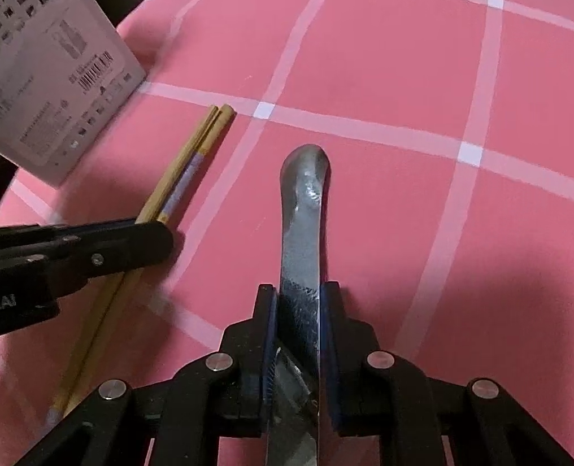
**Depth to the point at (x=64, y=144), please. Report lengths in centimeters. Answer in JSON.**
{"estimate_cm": 19.5}

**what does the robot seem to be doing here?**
gripping a metal utensil

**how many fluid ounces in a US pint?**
16 fluid ounces

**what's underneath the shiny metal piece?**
pink surface with white lines

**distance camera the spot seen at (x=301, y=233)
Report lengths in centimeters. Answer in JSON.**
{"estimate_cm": 14.2}

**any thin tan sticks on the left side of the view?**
yes

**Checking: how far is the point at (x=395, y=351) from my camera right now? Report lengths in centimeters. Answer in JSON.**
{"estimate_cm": 12.3}

